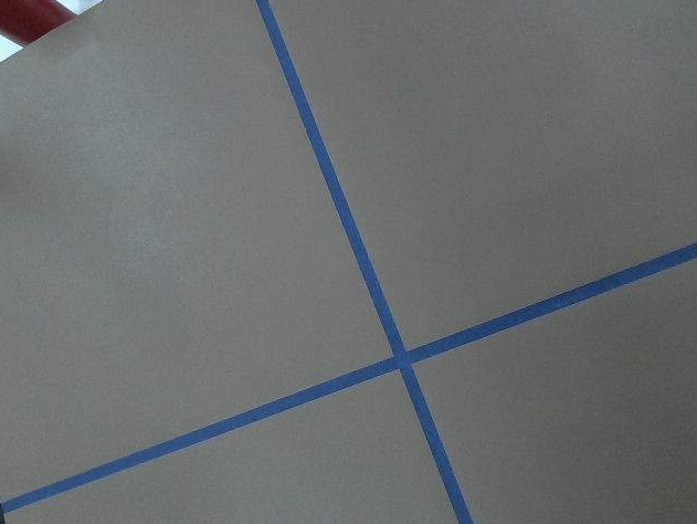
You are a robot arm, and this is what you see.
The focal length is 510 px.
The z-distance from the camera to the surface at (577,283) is 0.371m.
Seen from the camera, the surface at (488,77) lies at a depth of 0.393m.
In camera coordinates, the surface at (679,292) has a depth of 0.355m.
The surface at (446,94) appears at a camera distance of 0.399m.
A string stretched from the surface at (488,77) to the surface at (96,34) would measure 0.355m.
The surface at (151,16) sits 0.461m from the camera.
